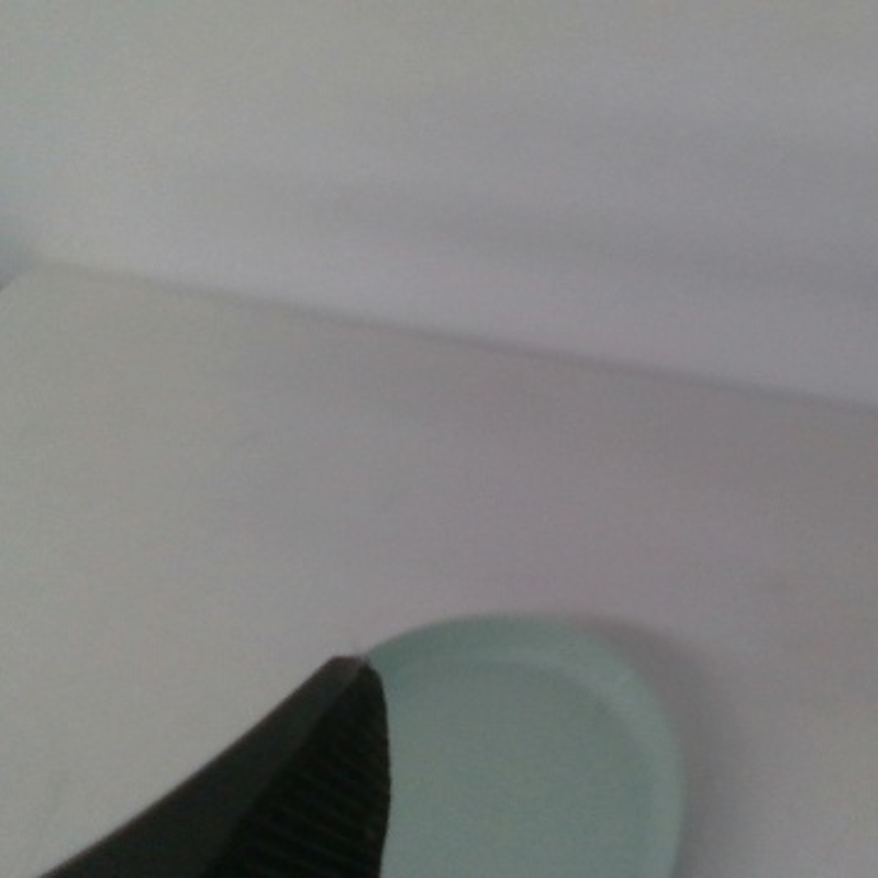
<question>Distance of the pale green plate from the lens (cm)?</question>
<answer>49.8 centimetres.</answer>
